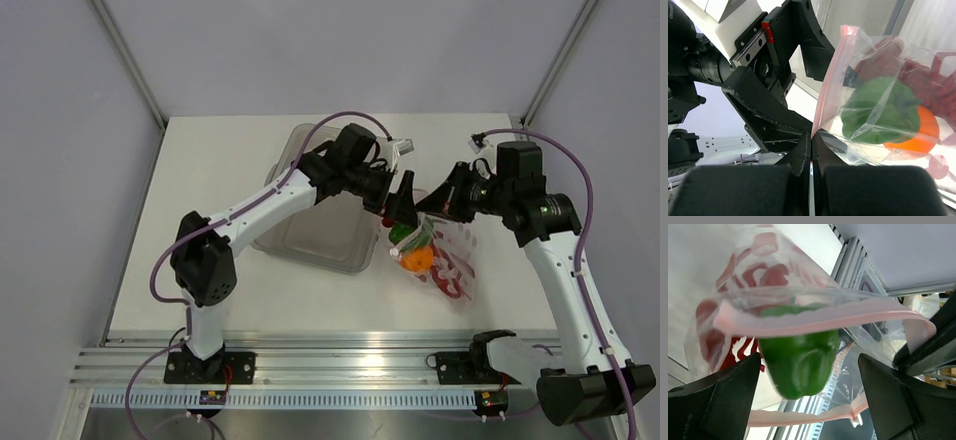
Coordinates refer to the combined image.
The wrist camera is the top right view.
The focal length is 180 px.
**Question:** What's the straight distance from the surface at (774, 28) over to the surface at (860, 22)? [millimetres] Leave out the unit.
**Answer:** 321

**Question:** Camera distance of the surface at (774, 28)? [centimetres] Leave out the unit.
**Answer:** 15.3

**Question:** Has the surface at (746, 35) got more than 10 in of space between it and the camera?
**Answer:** no

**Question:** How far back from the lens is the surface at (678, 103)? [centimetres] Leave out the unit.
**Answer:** 19.4

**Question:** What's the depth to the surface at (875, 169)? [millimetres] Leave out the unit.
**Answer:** 33

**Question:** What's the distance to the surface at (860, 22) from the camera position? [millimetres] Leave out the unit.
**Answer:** 408

